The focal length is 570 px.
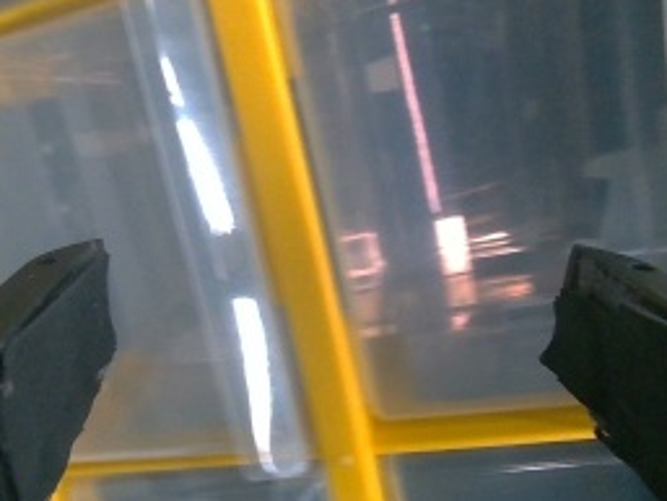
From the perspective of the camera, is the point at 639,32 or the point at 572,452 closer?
the point at 639,32

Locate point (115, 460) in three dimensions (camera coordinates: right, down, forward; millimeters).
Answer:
(-62, 59, 154)

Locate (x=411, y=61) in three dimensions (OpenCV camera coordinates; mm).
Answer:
(16, -40, 122)

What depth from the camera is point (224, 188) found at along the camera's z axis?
12.2 cm

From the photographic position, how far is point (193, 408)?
14.4 cm

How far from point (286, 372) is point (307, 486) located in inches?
1.27

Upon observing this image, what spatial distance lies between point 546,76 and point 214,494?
0.132 m

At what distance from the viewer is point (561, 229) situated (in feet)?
0.418

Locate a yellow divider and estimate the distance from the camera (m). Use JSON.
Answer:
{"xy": [284, 193], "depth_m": 0.125}

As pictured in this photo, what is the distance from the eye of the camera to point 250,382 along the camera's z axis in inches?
5.19

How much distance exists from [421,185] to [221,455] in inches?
3.40

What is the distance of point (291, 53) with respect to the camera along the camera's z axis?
12.2 cm

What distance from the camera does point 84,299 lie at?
87 mm

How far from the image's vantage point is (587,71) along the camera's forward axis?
0.389 feet

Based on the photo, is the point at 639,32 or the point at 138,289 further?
the point at 138,289

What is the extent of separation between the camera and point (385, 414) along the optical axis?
0.144 meters

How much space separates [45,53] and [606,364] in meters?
0.130
